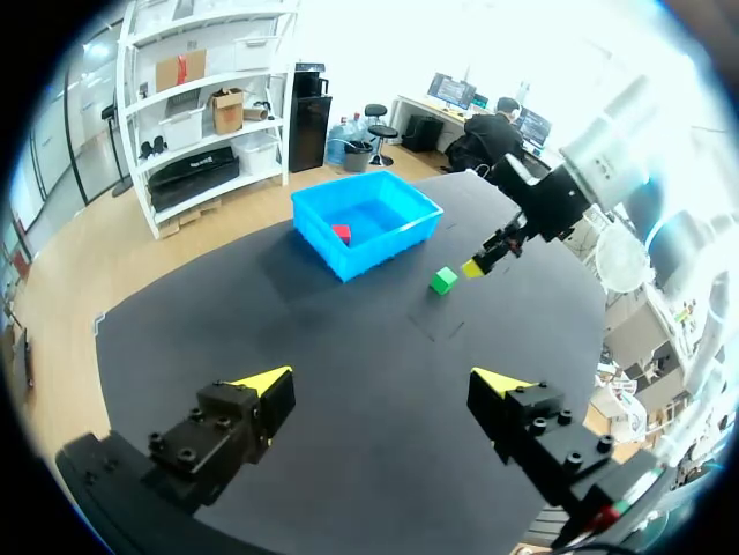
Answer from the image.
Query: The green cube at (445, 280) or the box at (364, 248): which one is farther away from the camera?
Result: The green cube.
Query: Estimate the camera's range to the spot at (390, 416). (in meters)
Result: Around 0.256 meters.
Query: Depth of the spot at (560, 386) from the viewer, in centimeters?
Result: Around 31.9 centimeters.
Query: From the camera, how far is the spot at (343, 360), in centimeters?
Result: Around 29.4 centimeters.
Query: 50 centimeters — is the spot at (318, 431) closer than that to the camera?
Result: Yes.
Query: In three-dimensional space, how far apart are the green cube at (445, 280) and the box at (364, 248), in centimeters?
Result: Around 14.2 centimeters.
